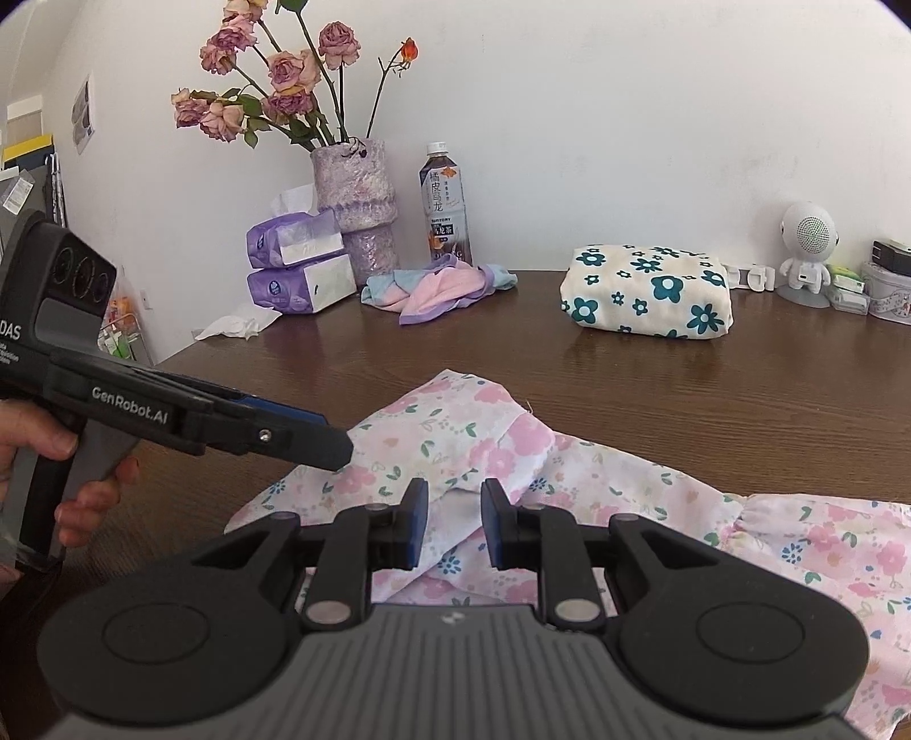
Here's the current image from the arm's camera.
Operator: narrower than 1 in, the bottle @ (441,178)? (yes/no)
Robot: No
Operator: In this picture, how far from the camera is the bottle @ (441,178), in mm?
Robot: 571 mm
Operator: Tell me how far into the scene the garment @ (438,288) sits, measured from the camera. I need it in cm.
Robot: 50.8 cm
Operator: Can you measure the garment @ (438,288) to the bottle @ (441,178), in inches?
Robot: 7.7 in
